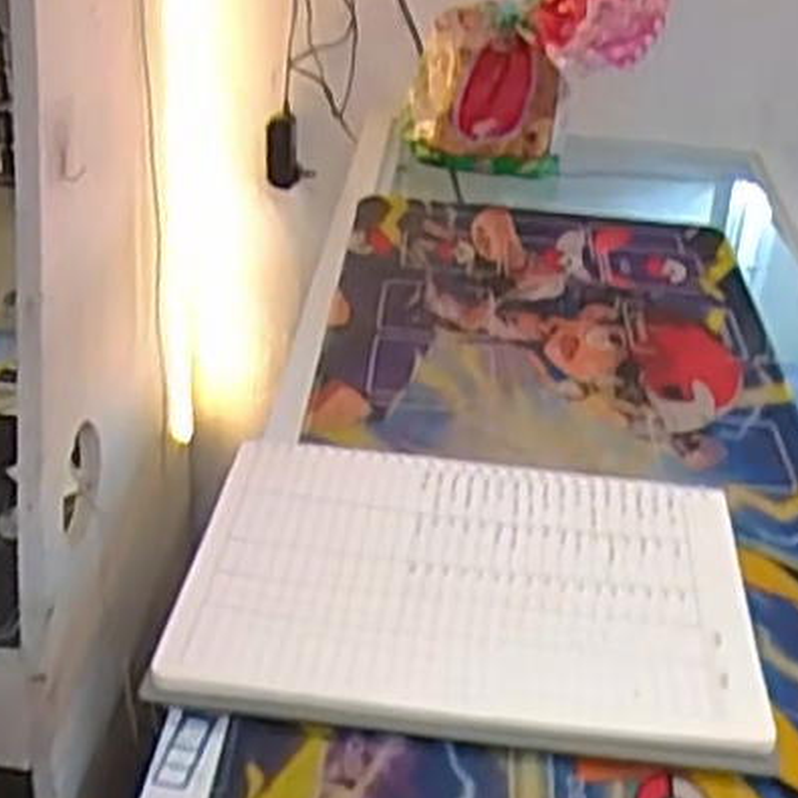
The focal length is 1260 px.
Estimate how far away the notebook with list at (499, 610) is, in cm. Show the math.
Endpoints: (150, 658), (777, 730)
Actual span: about 29.9 cm
Span in pixels = sqrt((777 - 150)^2 + (730 - 658)^2) = 631 px
Depth = focal length * actual span / span in pixels = 1260 * 29.9 / 631 = 59.7 cm
